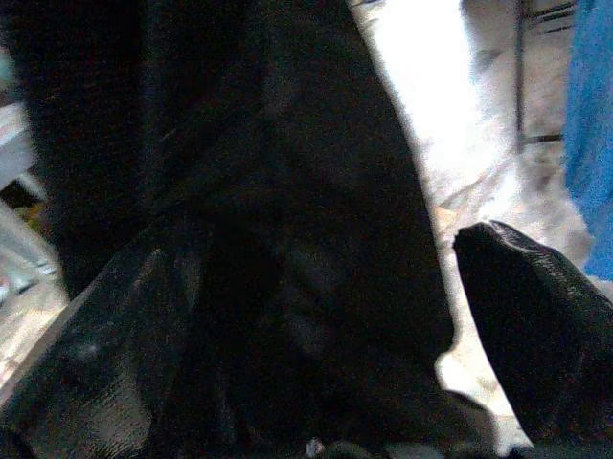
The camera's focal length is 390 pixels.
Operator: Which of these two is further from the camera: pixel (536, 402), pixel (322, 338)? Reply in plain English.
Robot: Pixel (322, 338) is the more distant one.
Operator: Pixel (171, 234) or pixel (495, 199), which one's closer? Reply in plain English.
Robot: Pixel (171, 234) is closer to the camera.
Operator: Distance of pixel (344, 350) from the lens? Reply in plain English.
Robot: Close to 120mm.
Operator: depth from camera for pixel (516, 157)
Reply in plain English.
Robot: Looks like 989mm.
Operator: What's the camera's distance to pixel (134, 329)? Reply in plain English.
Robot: I'd say 64mm.
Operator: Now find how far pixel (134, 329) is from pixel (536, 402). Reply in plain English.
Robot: That's roughly 72mm.
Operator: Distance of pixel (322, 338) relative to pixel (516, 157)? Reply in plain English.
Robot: Roughly 1039mm in a straight line.
